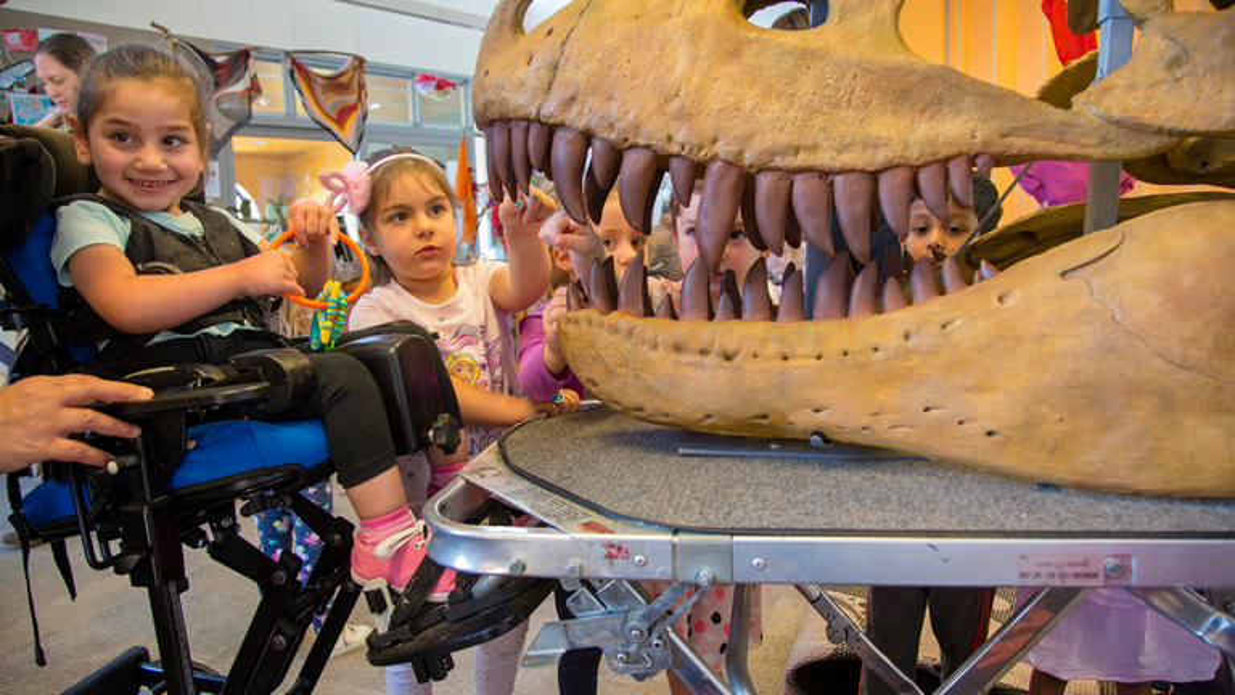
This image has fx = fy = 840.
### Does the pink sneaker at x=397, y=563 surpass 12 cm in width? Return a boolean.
false

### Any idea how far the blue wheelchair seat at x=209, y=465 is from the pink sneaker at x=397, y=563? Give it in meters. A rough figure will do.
0.24 m

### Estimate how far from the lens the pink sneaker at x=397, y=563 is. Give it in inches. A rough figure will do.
40 in

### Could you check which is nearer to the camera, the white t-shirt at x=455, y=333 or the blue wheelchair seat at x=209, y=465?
the blue wheelchair seat

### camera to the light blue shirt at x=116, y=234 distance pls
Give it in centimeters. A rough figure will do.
111 cm

